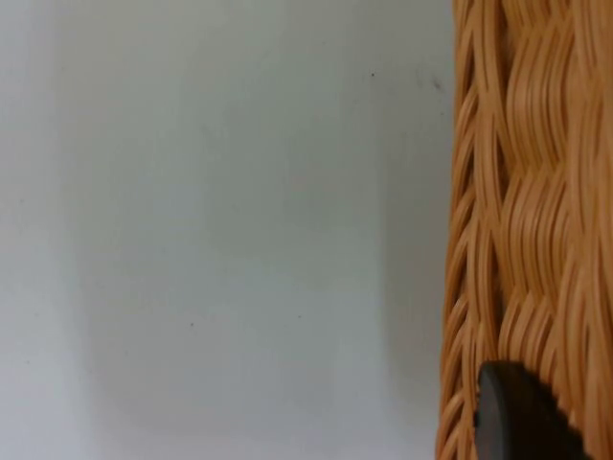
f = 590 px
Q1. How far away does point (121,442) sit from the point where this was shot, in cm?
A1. Point (121,442) is at a depth of 22.7 cm.

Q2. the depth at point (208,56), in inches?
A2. The estimated depth of point (208,56) from the camera is 9.0 in.

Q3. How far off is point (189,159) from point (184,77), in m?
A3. The vector from point (184,77) to point (189,159) has a length of 0.031 m.

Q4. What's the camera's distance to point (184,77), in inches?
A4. The distance from the camera to point (184,77) is 8.9 in.

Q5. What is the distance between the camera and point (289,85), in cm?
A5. The estimated depth of point (289,85) from the camera is 24.4 cm.

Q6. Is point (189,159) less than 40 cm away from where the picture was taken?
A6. Yep

